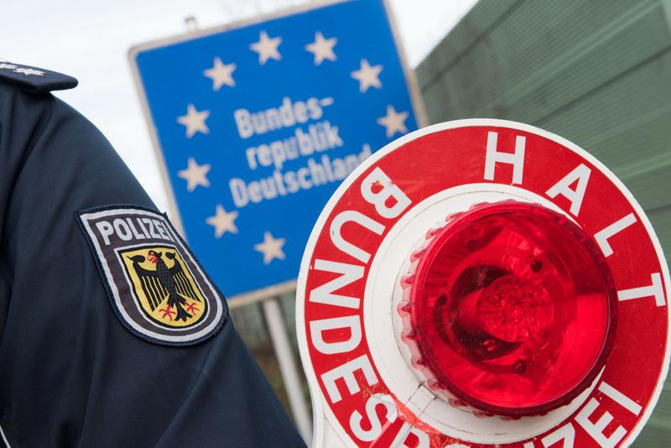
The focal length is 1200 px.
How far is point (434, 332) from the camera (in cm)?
52.6
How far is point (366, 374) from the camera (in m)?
0.550
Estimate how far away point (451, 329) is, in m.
0.528
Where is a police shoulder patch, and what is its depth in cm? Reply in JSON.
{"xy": [152, 276], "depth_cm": 61.4}
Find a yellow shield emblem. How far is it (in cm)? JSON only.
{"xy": [163, 286], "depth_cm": 61.4}
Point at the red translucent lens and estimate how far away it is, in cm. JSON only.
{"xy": [513, 309], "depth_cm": 53.3}
